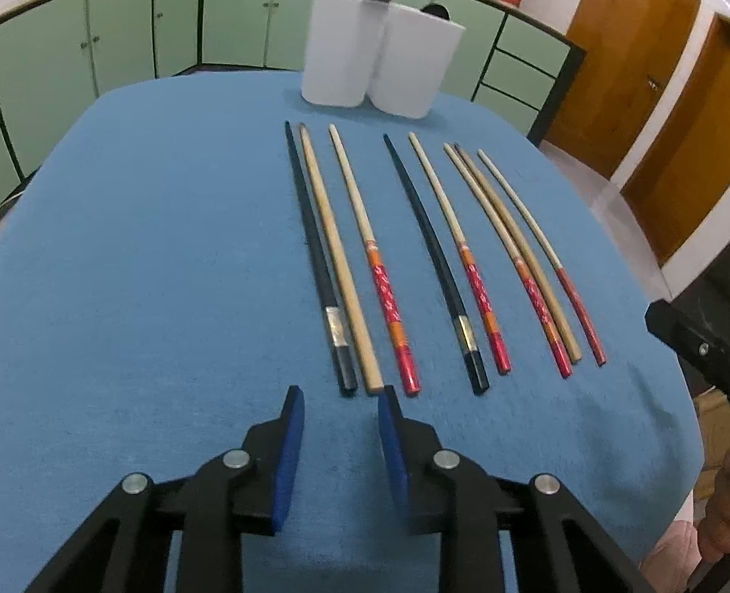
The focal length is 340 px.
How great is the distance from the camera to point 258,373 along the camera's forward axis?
135 mm

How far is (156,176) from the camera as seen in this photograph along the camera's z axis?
19.6 cm

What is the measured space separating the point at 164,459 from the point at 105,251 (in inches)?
4.94

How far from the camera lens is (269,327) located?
0.15m

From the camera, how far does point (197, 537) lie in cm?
4.7

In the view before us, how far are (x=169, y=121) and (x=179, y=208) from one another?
0.471 ft

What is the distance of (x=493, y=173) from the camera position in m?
0.30

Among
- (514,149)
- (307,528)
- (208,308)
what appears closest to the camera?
(307,528)

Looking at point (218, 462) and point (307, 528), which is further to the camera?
point (307, 528)

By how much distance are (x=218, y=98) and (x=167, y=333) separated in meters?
0.28

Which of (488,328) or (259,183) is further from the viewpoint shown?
(259,183)

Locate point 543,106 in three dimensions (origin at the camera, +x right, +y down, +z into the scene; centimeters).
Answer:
(101.4, -106.9, 147.7)

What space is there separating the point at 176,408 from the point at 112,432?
32 mm

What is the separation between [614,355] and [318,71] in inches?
14.02

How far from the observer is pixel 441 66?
0.28 metres

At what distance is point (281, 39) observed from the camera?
4.839ft

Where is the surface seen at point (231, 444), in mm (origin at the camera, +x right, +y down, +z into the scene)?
(-51, 57, 114)

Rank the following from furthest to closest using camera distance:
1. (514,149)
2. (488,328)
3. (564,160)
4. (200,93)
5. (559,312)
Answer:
(564,160), (514,149), (200,93), (559,312), (488,328)

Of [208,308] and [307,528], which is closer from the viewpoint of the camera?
[307,528]

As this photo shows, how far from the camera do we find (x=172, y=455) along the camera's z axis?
0.10m

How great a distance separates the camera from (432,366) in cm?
15.7

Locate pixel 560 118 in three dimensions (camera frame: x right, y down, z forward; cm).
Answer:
(146.4, -132.5, 193.4)

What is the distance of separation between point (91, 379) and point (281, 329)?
95mm
